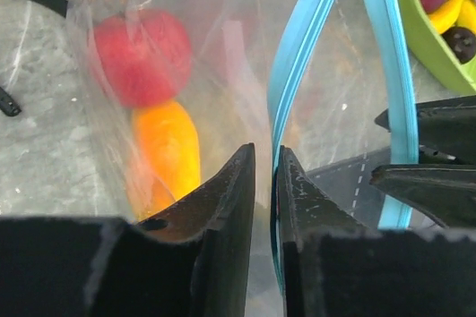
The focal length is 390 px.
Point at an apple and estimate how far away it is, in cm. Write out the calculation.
Location: (140, 60)
Opposite edges: (131, 14), (152, 105)
Apparent span = sqrt((152 - 131)**2 + (105 - 14)**2) = 93 px
Physical span ~ 7.9 cm
Depth = focal length * physical span / apparent span = 390 * 7.9 / 93 = 33.1 cm
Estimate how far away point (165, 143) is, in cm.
32.5
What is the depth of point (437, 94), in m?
0.67
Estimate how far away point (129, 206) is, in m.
0.34
